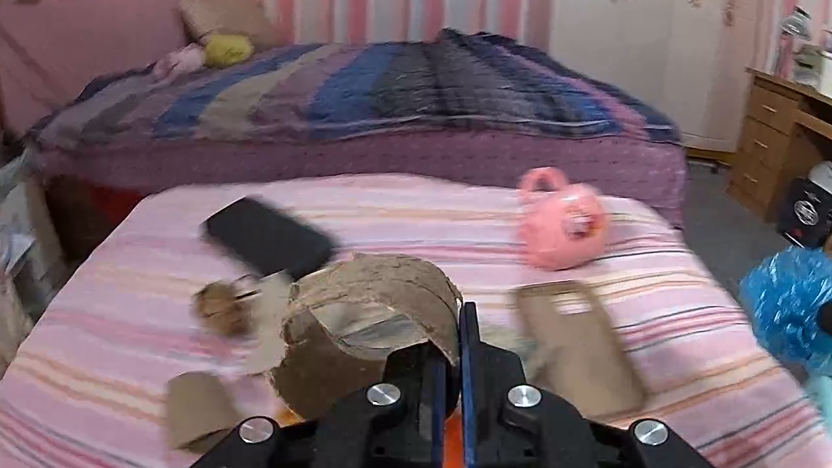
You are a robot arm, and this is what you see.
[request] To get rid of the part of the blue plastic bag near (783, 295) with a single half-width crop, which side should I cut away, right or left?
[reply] Right.
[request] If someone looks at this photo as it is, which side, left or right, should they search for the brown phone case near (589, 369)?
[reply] Right.
